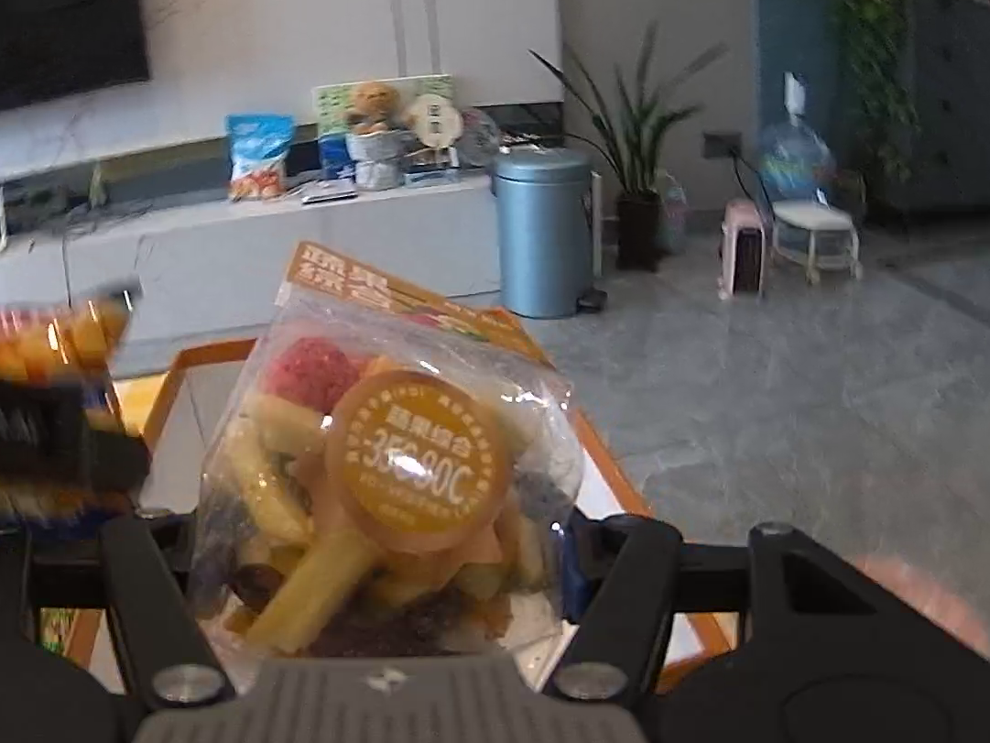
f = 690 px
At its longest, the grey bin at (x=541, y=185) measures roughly 0.423 metres.
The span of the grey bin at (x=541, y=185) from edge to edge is 0.236 metres.
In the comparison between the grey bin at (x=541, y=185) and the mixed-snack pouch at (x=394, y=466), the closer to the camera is the mixed-snack pouch.
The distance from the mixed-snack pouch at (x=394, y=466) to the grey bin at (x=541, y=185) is 1.577 metres.
